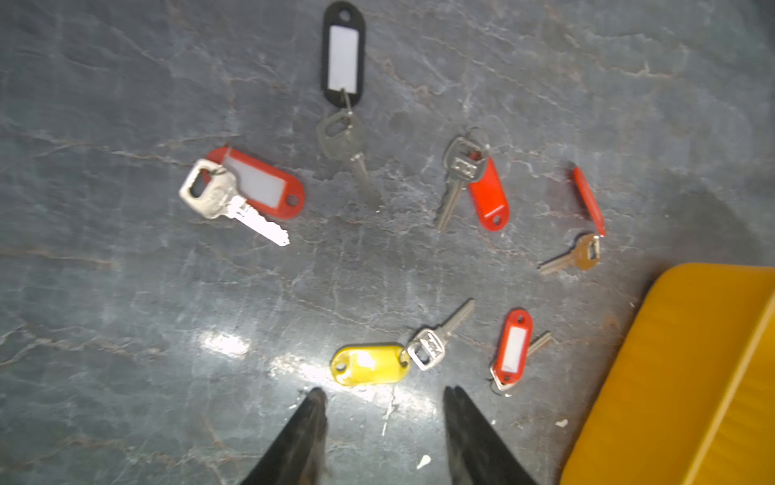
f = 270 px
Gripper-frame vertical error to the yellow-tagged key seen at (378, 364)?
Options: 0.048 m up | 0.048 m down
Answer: 0.048 m down
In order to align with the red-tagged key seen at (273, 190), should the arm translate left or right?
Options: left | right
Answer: left
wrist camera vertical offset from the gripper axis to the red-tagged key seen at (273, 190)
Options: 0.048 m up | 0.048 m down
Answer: 0.048 m up
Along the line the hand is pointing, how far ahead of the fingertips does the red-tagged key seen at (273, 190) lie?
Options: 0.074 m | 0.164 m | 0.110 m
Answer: 0.074 m
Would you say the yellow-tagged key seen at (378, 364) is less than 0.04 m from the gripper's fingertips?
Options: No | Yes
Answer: No
